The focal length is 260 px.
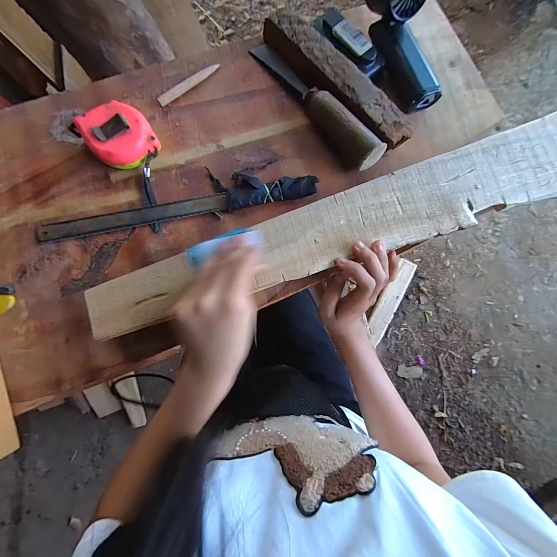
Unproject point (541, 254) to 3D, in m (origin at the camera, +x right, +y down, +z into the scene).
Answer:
(1.184, -0.110, 1.182)

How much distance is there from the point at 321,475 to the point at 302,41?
449 millimetres

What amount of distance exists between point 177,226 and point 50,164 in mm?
160

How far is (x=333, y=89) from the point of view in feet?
1.008

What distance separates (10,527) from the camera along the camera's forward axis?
37.73 inches

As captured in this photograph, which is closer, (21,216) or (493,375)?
(21,216)

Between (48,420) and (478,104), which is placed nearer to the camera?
(478,104)

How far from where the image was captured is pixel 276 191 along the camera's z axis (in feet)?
0.996

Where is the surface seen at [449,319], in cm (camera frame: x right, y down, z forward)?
(78.3, 18.8, 119.9)

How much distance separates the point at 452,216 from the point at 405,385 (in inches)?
42.47

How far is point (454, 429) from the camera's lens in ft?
3.688

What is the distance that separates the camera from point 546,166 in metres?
0.319

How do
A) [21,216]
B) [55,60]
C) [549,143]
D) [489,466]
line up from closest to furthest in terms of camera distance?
[21,216], [549,143], [55,60], [489,466]

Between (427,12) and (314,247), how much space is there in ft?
1.307

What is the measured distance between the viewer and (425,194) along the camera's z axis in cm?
30.1

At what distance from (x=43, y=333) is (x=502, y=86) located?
1.973 metres

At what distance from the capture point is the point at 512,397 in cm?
112.8

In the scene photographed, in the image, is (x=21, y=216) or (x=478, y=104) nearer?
(x=21, y=216)

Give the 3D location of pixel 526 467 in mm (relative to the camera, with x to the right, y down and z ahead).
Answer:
(1024, 781, 1084)

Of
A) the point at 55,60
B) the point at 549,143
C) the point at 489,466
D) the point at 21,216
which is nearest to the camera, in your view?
the point at 21,216

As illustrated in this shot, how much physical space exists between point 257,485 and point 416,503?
0.118 m

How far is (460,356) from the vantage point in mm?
1167

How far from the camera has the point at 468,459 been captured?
43.20 inches
